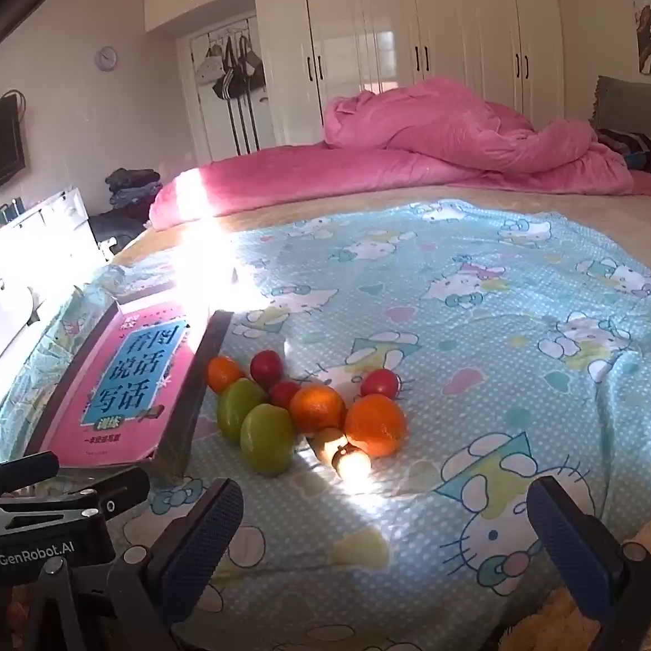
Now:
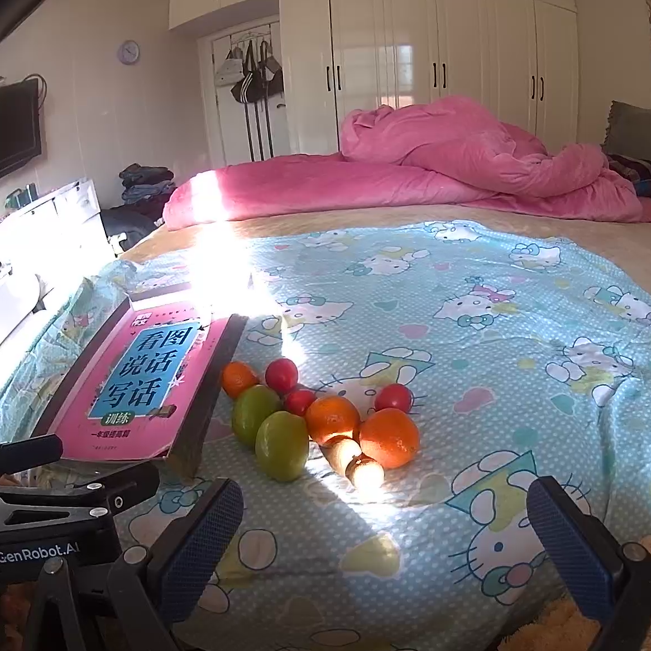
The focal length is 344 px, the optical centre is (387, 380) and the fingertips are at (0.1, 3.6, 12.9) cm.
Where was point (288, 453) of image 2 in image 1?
[273, 446]
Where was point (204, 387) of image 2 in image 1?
[190, 385]
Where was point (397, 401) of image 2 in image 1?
[384, 386]
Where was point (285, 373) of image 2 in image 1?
[270, 365]
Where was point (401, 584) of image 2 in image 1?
[392, 577]
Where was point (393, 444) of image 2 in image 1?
[379, 431]
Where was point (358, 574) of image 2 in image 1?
[347, 568]
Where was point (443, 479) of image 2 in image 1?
[432, 466]
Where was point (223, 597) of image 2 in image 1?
[216, 596]
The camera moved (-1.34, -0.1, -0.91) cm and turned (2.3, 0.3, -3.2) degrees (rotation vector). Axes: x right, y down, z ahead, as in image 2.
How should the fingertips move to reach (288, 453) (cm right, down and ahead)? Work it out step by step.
In image 1: (273, 446)
Lens distortion: too large to triangulate
Depth by eye ≈ 23.1 cm
Right of the camera ≈ -6.9 cm
Down from the camera ≈ 5.1 cm
Offset = (right, down, depth) - fingertips = (-6.9, 5.1, 23.1) - (0.1, 3.6, 12.9) = (-7.0, 1.5, 10.2) cm
Between the fingers? no
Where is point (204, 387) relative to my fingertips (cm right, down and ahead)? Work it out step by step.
In image 1: (190, 385)
Lens distortion: too large to triangulate
Depth by eye ≈ 27.1 cm
Right of the camera ≈ -16.0 cm
Down from the camera ≈ 0.6 cm
Offset = (right, down, depth) - fingertips = (-16.0, 0.6, 27.1) - (0.1, 3.6, 12.9) = (-16.1, -3.0, 14.2) cm
Between the fingers? no
